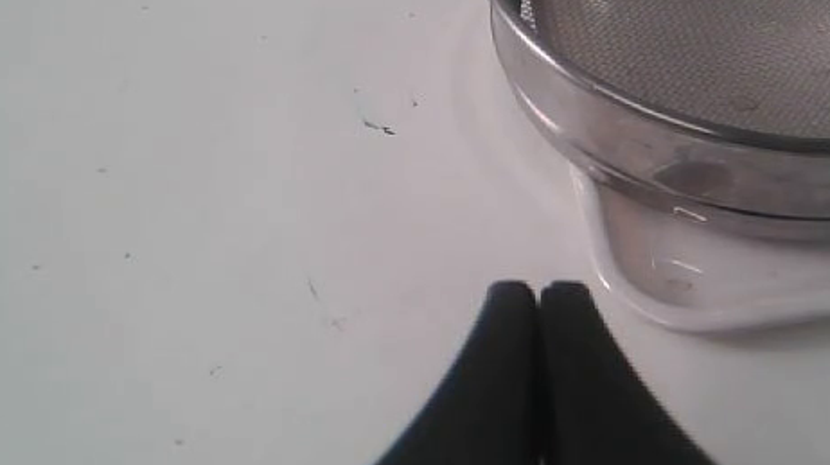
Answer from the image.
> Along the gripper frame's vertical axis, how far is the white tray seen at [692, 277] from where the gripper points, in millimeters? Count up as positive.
-70
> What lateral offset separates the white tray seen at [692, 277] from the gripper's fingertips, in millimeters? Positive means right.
50
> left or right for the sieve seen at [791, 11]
right
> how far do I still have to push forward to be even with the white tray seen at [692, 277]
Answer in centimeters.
13.4
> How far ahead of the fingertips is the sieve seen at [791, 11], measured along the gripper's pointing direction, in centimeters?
23.5
